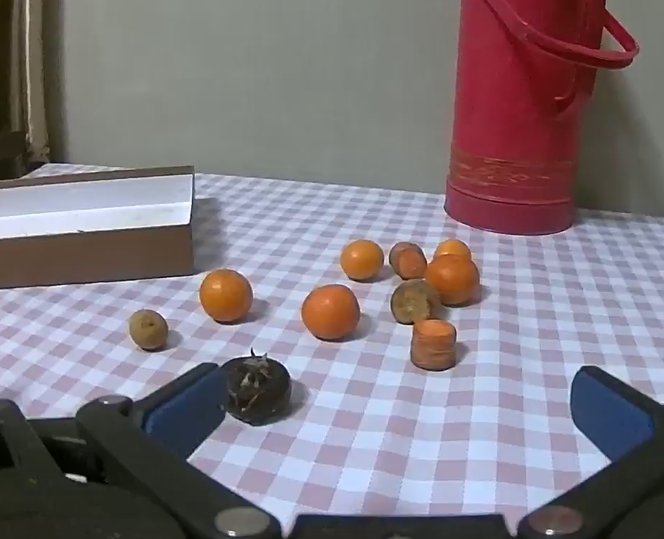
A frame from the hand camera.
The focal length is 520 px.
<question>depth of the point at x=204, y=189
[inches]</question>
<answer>26.9</answer>
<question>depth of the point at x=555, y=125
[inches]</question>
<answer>19.5</answer>
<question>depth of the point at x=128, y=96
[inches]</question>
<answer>31.5</answer>
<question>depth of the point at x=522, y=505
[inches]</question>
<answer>8.6</answer>
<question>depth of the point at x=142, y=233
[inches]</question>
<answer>16.8</answer>
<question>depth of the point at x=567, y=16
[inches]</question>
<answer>17.8</answer>
